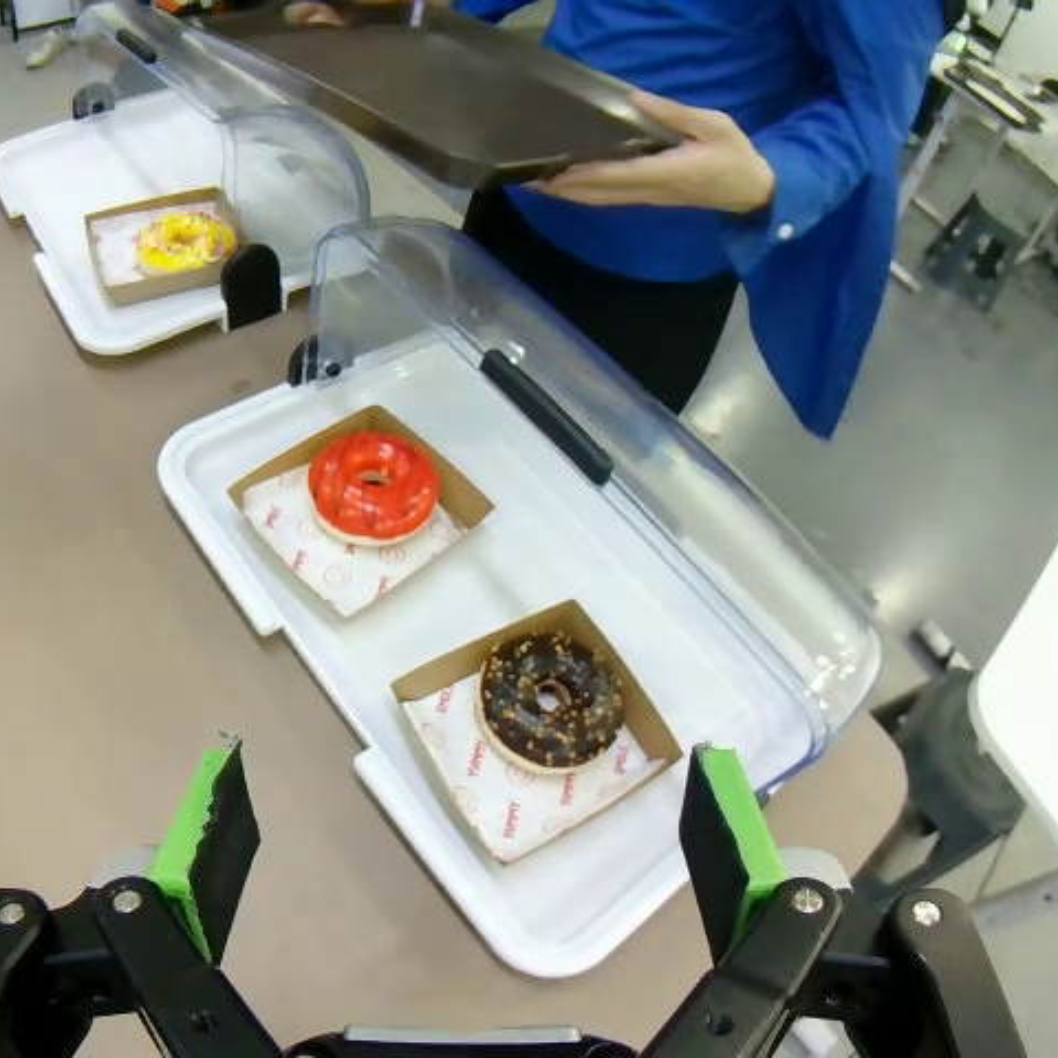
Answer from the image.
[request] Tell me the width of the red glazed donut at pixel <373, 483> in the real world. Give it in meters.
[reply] 0.089 m
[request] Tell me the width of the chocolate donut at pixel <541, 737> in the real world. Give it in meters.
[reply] 0.090 m
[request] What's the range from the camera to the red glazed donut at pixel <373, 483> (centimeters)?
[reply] 55.5 cm
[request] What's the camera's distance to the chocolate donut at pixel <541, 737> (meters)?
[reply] 0.467 m
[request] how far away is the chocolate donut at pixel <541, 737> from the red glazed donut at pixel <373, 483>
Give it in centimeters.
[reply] 21.1 cm
